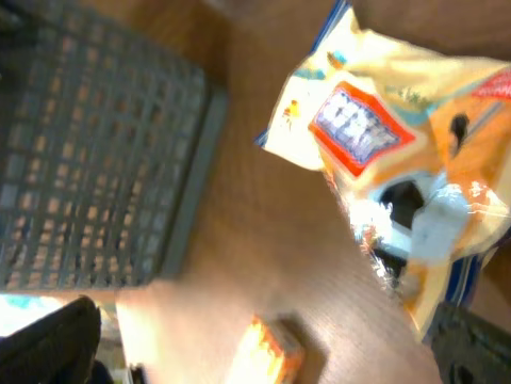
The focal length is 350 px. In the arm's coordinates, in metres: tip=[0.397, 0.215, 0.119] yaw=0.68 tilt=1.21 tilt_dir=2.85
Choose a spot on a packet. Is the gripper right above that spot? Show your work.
Packet: pixel (443, 138)
Spot straight below the gripper: (498, 336)
Error right in the image ≈ 0.016 m (measured in the arm's xy plane; from this camera angle, the point appears left of the landing spot)
Error up in the image ≈ 0.088 m
Image right, in the arm's axes = (cos(yaw), sin(yaw)) = (cos(0.68), sin(0.68)) = (0.778, 0.629)
Image up, in the arm's axes = (-sin(yaw), cos(yaw)) = (-0.629, 0.778)
Move = error right × image right + error up × image up = 0.016 × (0.778, 0.629) + 0.088 × (-0.629, 0.778) = (-0.043, 0.079) m
New position = tip + move = (0.397, 0.215) + (-0.043, 0.079) = (0.354, 0.294) m
Length of the move = √((-0.043)² + 0.079²) = 0.090 m
Lined up (within 0.02 m)? 0.090 ≥ 0.02, so no
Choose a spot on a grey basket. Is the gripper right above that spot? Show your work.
Grey basket: pixel (73, 207)
Spot straight below the gripper: (498, 336)
Error right in the image ≈ -0.389 m
Error up in the image ≈ 0.163 m
Image right, in the arm's axes = (cos(yaw), sin(yaw)) = (cos(0.68), sin(0.68)) = (0.778, 0.629)
Image up, in the arm's axes = (-sin(yaw), cos(yaw)) = (-0.629, 0.778)
Move = error right × image right + error up × image up = -0.389 × (0.778, 0.629) + 0.163 × (-0.629, 0.778) = (-0.405, -0.118) m
New position = tip + move = (0.397, 0.215) + (-0.405, -0.118) = (-0.008, 0.097) m
Length of the move = √((-0.405)² + (-0.118)²) = 0.422 m
Lined up (within 0.02 m)? 0.422 ≥ 0.02, so no
